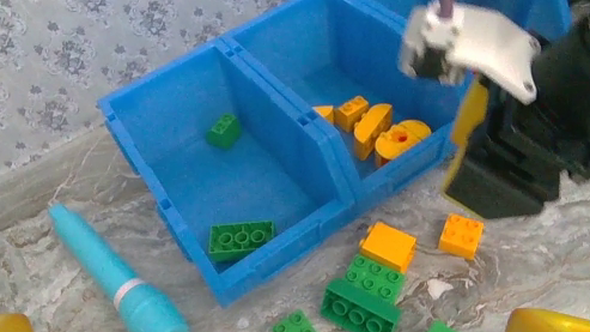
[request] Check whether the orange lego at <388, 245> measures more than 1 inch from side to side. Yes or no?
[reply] yes
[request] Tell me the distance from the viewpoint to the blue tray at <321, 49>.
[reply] 23.9 inches
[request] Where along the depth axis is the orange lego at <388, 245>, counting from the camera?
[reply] 16.6 inches
